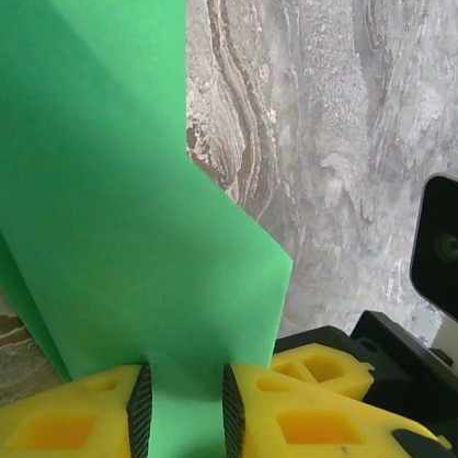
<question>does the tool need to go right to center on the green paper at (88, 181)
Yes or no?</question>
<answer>No</answer>
